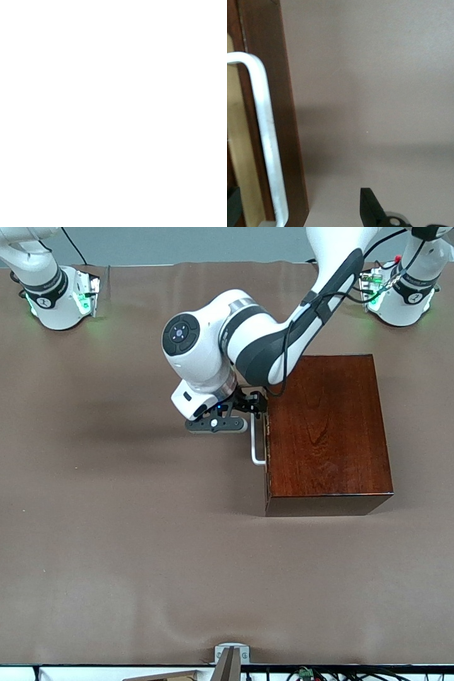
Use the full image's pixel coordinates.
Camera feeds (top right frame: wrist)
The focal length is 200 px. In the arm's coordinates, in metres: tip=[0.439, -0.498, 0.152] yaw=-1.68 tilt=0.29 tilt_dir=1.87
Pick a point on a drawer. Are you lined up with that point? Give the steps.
Drawer: at (233, 151)
Going straight down, the gripper lands at: (333, 141)
Gap right in the image ≈ -0.055 m
Gap up in the image ≈ 0.038 m (measured in the arm's xy plane; from this camera angle, the point appears below the landing spot)
Image right, in the arm's axes = (cos(yaw), sin(yaw)) = (cos(-1.68), sin(-1.68)) = (-0.109, -0.994)
Image up, in the arm's axes = (-sin(yaw), cos(yaw)) = (0.994, -0.109)
Move = gap right * image right + gap up * image up = -0.055 * (-0.109, -0.994) + 0.038 * (0.994, -0.109) = (0.044, 0.051) m
Goal = tip + move = (0.439, -0.498) + (0.044, 0.051) = (0.483, -0.447) m
Distance to move = sqrt(0.044^2 + 0.051^2) = 0.067 m
Lined up (within 0.02 m)? 0.067 >= 0.02, so no
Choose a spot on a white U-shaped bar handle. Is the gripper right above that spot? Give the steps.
White U-shaped bar handle: at (267, 146)
Going straight down, the gripper lands at: (333, 141)
Gap right in the image ≈ -0.029 m
Gap up in the image ≈ 0.041 m (measured in the arm's xy plane; from this camera angle, the point appears below the landing spot)
Image right, in the arm's axes = (cos(yaw), sin(yaw)) = (cos(-1.68), sin(-1.68)) = (-0.109, -0.994)
Image up, in the arm's axes = (-sin(yaw), cos(yaw)) = (0.994, -0.109)
Move = gap right * image right + gap up * image up = -0.029 * (-0.109, -0.994) + 0.041 * (0.994, -0.109) = (0.044, 0.024) m
Goal = tip + move = (0.439, -0.498) + (0.044, 0.024) = (0.483, -0.474) m
Distance to move = sqrt(0.044^2 + 0.024^2) = 0.050 m
Lined up (within 0.02 m)? 0.050 >= 0.02, so no
